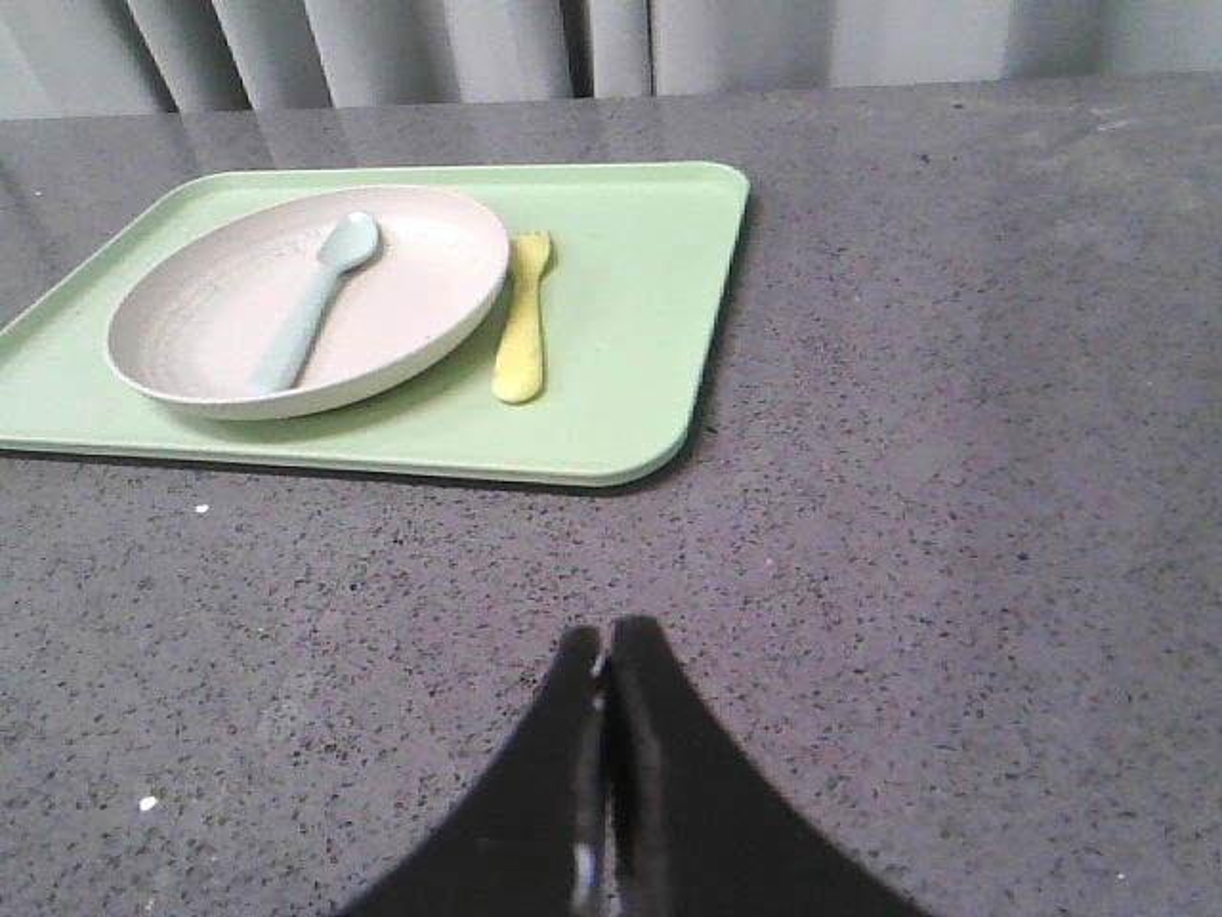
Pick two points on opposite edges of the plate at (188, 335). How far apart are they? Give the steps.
Actual size: about 19.2 cm
Edge pixels: (111, 363), (508, 246)
Size in the image = sqrt((508 - 111)^2 + (363 - 246)^2) = 414 px
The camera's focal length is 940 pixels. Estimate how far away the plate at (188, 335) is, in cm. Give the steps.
Depth = focal length * actual size / size in the image = 940 * 19.2 / 414 = 43.6 cm
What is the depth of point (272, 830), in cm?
27.5
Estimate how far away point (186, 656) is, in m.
0.330
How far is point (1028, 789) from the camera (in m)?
0.255
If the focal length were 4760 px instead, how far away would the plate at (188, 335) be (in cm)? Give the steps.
Depth = focal length * actual size / size in the image = 4760 * 19.2 / 414 = 220.8 cm
